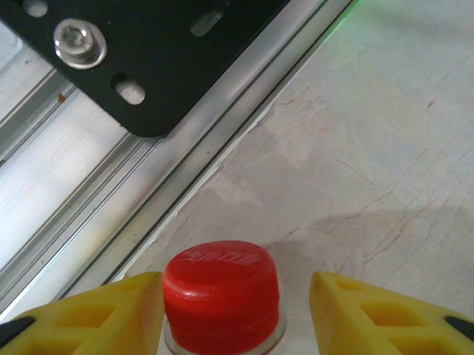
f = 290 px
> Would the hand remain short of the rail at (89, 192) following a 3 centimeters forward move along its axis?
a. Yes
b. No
b. No
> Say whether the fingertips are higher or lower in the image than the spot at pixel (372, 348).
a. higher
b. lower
a. higher
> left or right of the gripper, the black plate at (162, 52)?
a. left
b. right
a. left
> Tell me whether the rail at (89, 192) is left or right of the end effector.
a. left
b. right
a. left
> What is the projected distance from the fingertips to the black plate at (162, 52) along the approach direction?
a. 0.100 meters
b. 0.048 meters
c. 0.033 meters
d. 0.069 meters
c. 0.033 meters
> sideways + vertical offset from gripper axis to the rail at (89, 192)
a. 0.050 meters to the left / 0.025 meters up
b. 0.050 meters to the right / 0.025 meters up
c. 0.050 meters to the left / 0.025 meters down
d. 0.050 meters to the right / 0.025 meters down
a. 0.050 meters to the left / 0.025 meters up
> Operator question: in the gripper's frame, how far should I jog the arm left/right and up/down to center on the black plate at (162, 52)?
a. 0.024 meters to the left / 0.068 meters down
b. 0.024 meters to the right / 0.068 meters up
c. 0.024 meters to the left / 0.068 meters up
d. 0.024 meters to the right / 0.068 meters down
c. 0.024 meters to the left / 0.068 meters up
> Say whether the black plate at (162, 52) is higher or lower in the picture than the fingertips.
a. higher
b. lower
a. higher
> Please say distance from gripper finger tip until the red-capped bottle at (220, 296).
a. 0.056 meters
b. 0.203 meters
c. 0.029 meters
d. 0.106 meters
c. 0.029 meters
